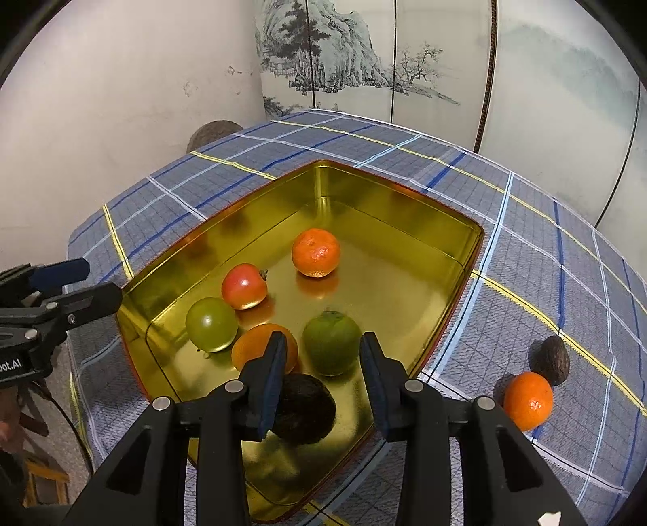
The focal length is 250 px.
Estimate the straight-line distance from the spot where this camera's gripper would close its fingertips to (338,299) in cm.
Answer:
6.1

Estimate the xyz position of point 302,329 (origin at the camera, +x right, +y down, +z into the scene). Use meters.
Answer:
(-0.013, 0.038, 0.172)

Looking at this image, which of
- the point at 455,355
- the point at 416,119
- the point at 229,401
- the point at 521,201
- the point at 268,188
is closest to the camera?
the point at 229,401

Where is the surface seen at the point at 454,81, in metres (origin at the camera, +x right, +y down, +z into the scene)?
(0.446, -0.647, 0.549)

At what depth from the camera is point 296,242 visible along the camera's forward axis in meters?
0.188

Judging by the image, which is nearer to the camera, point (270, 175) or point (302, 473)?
point (302, 473)

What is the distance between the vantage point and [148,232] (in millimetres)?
260

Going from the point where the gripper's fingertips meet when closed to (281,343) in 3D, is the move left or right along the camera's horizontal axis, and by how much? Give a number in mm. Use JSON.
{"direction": "left", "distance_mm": 18}

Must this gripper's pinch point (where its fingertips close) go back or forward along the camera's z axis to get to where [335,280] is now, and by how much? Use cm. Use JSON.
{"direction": "forward", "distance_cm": 6.9}

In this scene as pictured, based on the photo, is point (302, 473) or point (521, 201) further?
point (521, 201)

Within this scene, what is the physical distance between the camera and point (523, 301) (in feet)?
0.561

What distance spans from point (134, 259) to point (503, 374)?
1.229 feet

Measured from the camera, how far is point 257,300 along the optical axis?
0.171m

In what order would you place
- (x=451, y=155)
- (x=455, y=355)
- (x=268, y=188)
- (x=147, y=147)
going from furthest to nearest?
(x=147, y=147) > (x=451, y=155) > (x=268, y=188) > (x=455, y=355)

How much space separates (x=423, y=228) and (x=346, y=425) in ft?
0.566

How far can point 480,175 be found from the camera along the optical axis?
1.063 feet

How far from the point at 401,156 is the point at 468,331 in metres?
0.304

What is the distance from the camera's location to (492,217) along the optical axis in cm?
24.9

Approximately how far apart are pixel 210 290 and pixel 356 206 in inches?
6.42

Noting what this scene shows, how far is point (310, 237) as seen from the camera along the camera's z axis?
0.605 feet

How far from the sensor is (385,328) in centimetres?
16.9

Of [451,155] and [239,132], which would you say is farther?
[239,132]

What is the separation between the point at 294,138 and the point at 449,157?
0.940ft

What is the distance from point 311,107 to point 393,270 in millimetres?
1386

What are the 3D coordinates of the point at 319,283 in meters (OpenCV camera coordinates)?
(-0.001, 0.006, 0.197)

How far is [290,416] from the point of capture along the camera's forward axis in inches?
4.31

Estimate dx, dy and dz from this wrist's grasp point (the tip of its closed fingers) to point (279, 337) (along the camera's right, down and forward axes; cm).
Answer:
(-1.9, -0.9, -2.2)
